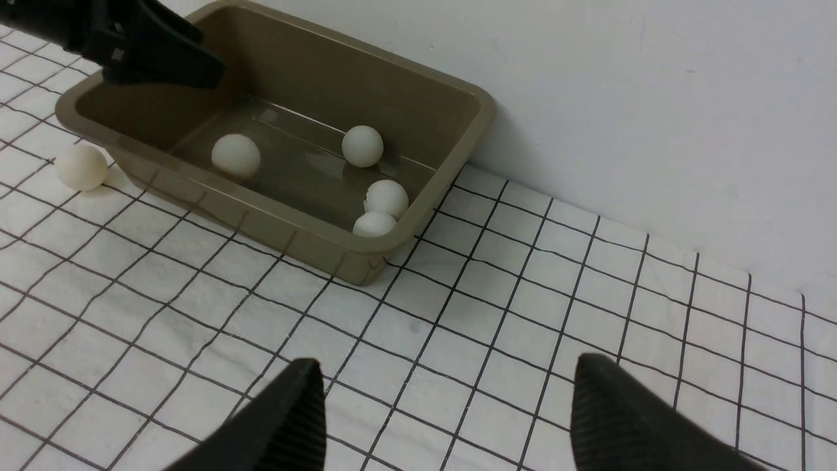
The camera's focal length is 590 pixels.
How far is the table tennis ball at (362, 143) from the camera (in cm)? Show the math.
Physical size ~ 3.9 cm
Edge pixels: (362, 125), (362, 167)
Size in pixels = 167 - 125 = 42 px
Distance = focal length * physical size / size in pixels = 590 * 3.9 / 42 = 54.8 cm
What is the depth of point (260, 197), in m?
0.423
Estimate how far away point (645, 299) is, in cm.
51.8
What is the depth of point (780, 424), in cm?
45.2
